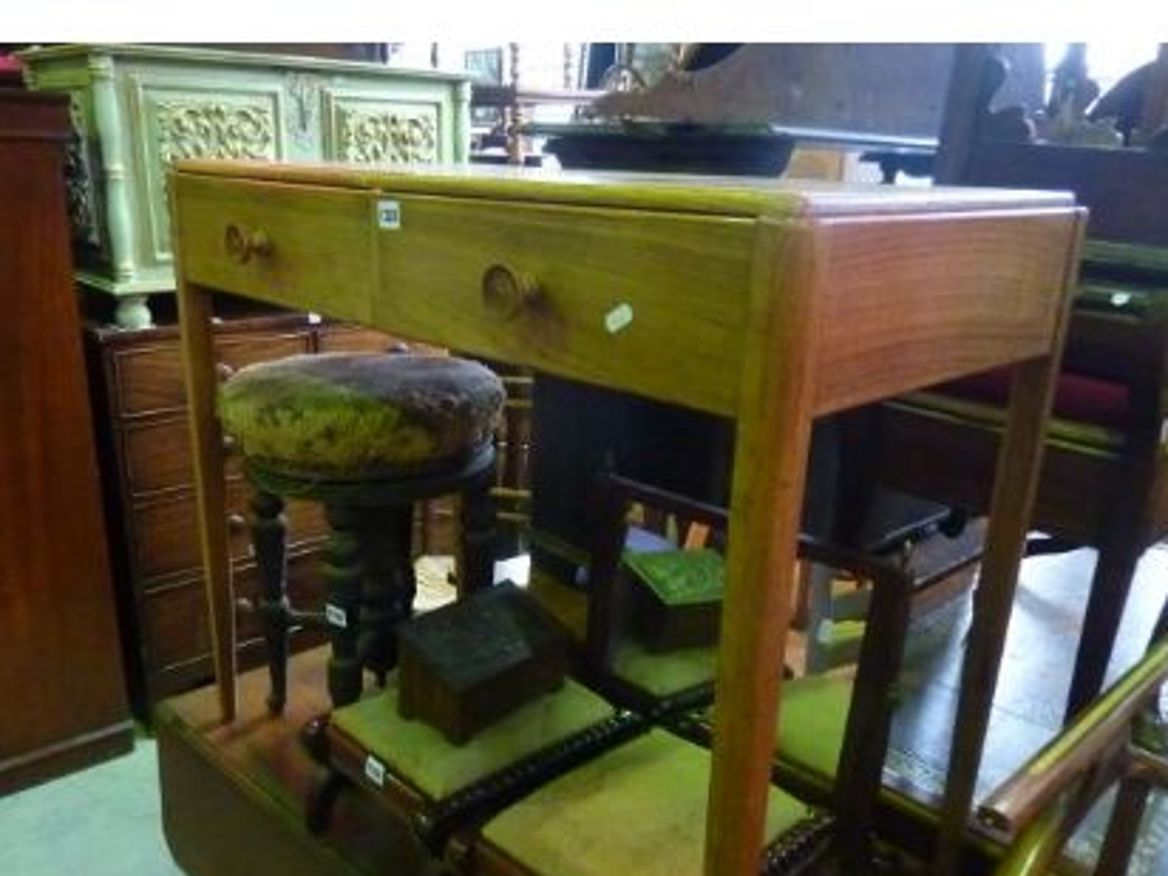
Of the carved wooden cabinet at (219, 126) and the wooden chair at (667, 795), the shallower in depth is the wooden chair.
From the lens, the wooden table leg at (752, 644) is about 1.4 m away.
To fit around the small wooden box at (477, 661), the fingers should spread 0.2 m.
